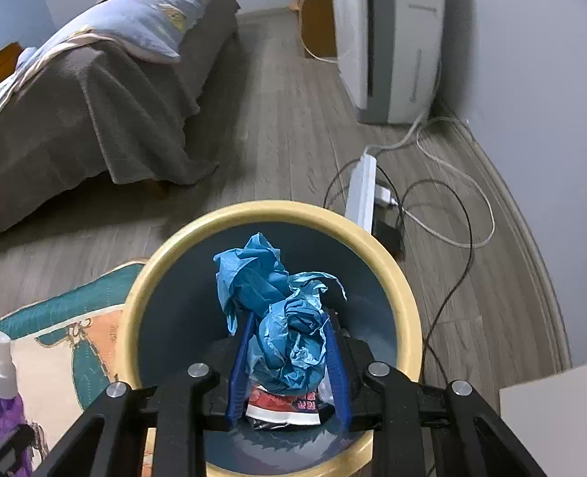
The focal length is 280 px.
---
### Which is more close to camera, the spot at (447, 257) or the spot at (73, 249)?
spot at (447, 257)

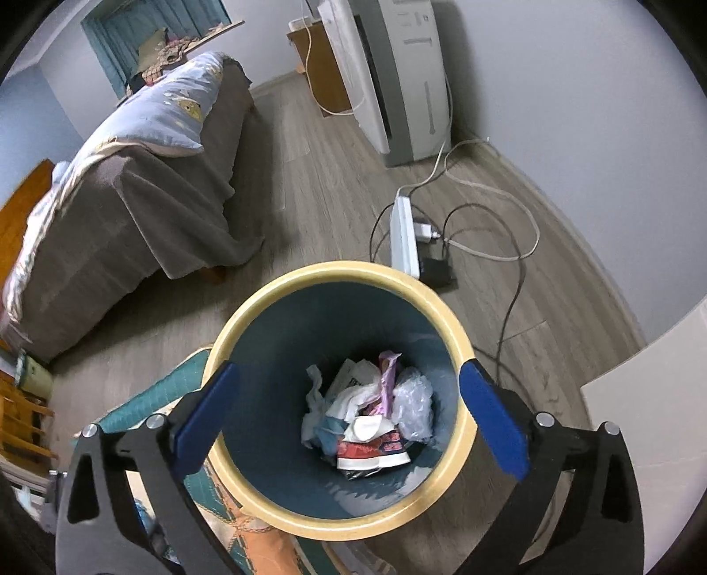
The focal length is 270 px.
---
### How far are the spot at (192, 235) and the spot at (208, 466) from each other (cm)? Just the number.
51.6

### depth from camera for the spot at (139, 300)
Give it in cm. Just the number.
79.3

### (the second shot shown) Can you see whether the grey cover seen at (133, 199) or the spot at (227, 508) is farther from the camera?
grey cover seen at (133, 199)

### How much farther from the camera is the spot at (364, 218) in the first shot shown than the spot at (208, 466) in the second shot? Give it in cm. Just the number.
27.4

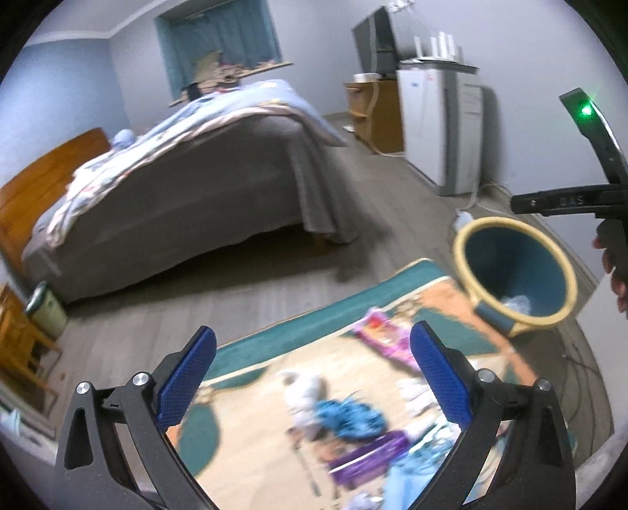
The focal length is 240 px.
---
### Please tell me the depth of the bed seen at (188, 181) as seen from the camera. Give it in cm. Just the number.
61.0

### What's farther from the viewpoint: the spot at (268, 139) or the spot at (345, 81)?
spot at (345, 81)

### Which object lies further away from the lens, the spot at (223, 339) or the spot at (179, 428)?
spot at (223, 339)

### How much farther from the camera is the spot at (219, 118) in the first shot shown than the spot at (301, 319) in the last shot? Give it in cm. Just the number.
52.5

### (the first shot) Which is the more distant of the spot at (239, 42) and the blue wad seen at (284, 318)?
spot at (239, 42)

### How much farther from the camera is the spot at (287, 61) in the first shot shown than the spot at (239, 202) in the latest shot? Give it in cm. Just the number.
48.2

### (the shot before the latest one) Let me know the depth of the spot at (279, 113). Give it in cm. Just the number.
142.0

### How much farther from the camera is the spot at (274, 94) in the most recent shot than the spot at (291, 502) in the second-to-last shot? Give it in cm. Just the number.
39.6

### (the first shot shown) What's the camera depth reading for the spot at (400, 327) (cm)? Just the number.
19.1

